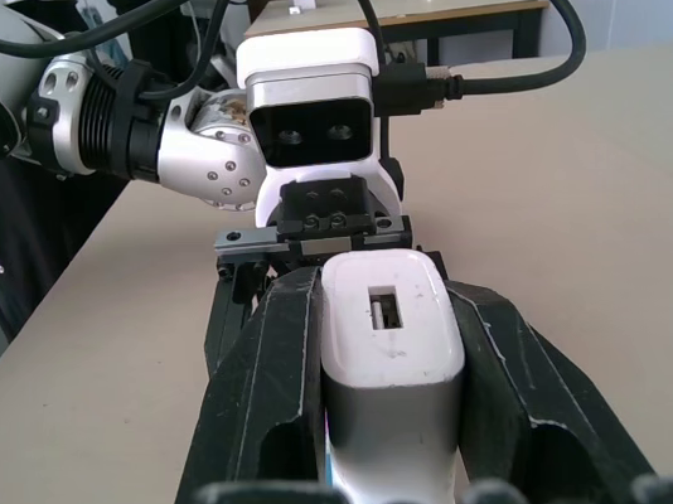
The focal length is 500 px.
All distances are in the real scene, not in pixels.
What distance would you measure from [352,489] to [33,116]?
0.833ft

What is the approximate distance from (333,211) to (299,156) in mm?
24

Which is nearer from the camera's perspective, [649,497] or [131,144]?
[649,497]

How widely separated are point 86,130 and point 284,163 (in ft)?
0.462

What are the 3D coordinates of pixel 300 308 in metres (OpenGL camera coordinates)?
(-0.006, -0.009, -0.077)

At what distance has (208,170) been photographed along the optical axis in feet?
0.875

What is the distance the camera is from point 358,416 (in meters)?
0.076

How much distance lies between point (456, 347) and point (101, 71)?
0.822ft

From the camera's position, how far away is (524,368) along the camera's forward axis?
66 mm

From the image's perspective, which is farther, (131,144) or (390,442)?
(131,144)

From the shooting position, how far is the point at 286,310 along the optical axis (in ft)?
0.252

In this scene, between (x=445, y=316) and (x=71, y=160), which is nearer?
(x=445, y=316)

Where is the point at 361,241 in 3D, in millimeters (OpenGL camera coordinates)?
(9, 4, -187)

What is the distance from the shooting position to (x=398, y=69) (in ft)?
0.592

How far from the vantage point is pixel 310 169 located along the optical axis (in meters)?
0.191

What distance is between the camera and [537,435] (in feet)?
0.199

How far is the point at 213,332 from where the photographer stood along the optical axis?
0.171 meters

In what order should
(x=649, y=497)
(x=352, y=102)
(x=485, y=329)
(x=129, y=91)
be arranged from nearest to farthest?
(x=649, y=497) → (x=485, y=329) → (x=352, y=102) → (x=129, y=91)

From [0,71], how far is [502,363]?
0.271 m

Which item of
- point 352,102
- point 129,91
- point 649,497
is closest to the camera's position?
point 649,497

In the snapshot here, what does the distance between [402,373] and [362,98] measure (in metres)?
0.109

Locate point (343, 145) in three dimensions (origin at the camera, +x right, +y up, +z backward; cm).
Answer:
(0.2, 3.8, -17.8)

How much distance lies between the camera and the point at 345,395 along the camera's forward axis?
7.4 centimetres
